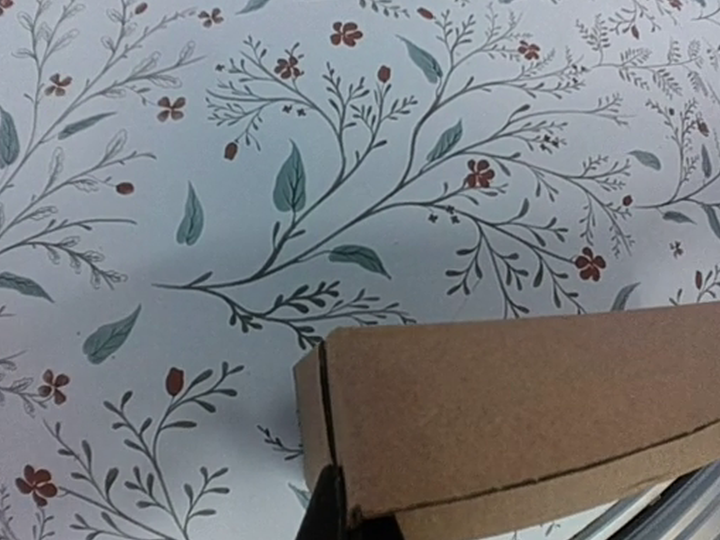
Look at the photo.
Input: Please give distance of the surface at (229, 513) from the surface at (178, 279).
Output: ~10.0 cm.
Input: Please give distance of the surface at (123, 133) from the surface at (211, 535).
Output: ~17.8 cm.
Input: Please give distance of the surface at (323, 536) from the surface at (573, 235).
Output: ~20.1 cm.
Input: Tell me how far into the scene the surface at (396, 109) sits, measured from the camera.
Output: ~21.8 cm.
Input: For my depth test, please say which of the surface at (178, 279) and the surface at (323, 536) is the farther object.
Output: The surface at (178, 279).
